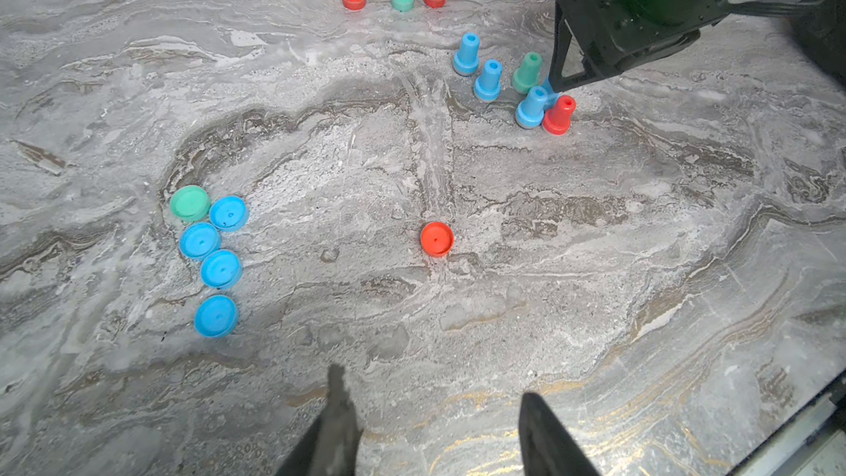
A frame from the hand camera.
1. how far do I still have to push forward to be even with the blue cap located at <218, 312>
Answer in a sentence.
The blue cap located at <218, 312> lies ahead of the gripper tips, along the gripper axis, by 0.135 m.
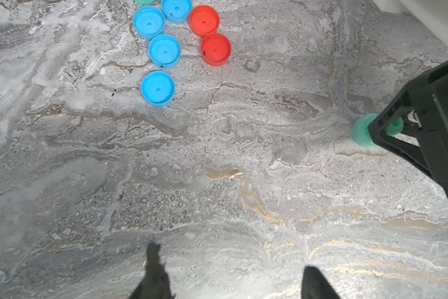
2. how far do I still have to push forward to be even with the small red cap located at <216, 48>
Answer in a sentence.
The small red cap located at <216, 48> lies ahead of the gripper tips, along the gripper axis, by 0.188 m.
